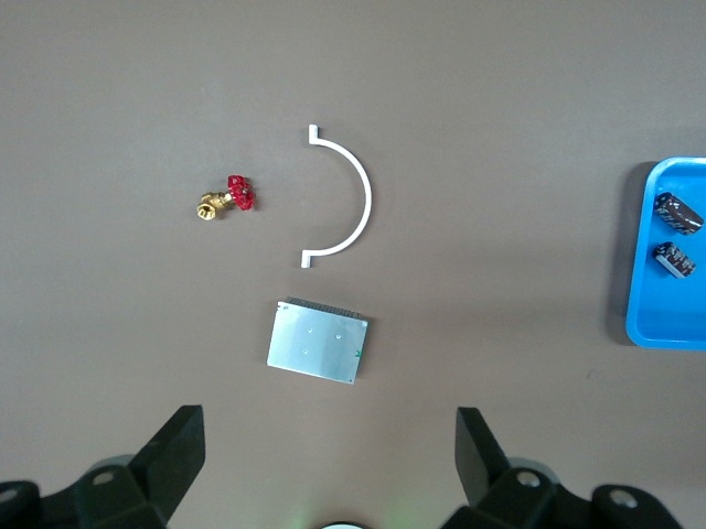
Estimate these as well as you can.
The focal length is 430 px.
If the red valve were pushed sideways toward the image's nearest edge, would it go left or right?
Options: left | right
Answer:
left
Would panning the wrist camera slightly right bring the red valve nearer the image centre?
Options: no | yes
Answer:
no
